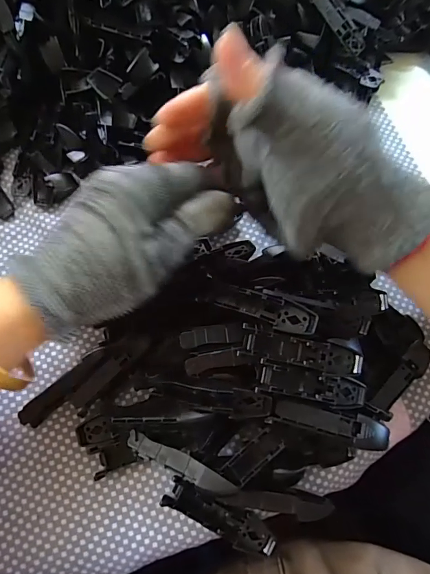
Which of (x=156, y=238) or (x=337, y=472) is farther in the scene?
(x=337, y=472)

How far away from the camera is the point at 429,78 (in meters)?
0.363

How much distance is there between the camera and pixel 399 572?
0.794 ft

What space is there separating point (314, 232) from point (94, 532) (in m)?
0.214

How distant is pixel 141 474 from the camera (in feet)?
0.817

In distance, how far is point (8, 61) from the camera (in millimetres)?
291

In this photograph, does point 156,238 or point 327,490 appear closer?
point 156,238

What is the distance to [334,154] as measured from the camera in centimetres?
17.9

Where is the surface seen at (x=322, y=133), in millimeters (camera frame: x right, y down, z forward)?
(47, -67, 175)

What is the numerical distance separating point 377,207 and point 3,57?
0.282m

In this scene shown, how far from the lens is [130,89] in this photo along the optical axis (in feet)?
0.992

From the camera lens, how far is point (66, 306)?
0.606 feet

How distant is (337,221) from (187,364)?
0.364 feet

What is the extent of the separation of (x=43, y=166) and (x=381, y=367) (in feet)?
0.922

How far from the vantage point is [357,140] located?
182 mm

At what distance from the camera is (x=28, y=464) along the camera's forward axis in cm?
24.7

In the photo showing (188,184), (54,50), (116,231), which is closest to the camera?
(116,231)

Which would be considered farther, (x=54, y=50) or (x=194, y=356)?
(x=54, y=50)

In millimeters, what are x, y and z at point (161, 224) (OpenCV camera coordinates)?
(-27, -31, 200)

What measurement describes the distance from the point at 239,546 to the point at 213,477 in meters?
0.057

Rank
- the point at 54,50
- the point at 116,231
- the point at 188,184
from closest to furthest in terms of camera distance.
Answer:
the point at 116,231 → the point at 188,184 → the point at 54,50

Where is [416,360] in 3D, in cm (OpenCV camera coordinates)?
(12.8, 4.7, 25.5)

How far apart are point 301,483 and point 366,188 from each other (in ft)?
0.592
